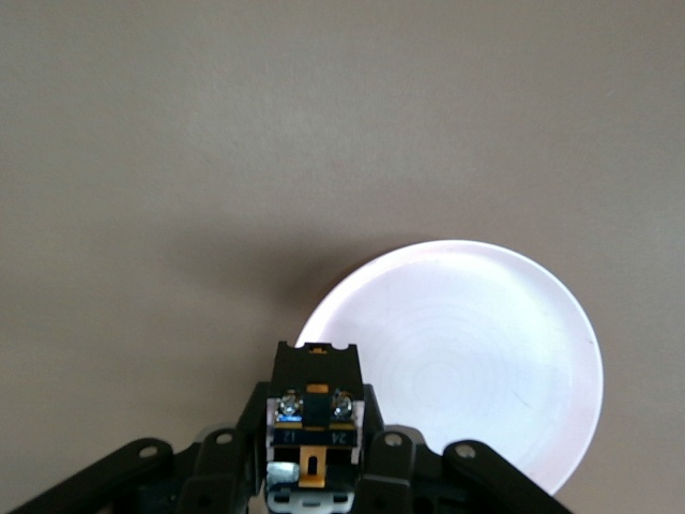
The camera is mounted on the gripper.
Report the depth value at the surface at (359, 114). Roughly 9.1 in.
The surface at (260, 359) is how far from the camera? About 9.8 in.
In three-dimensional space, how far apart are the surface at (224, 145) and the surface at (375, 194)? Roughly 3.5 in in a straight line.
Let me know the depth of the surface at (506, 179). Maybe 9.4 in.
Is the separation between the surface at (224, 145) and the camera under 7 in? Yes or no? no
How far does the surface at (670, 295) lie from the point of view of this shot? 10.0 in, roughly.
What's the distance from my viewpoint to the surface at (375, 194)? That's 9.4 in.
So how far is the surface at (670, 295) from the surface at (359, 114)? The distance is about 8.7 in.
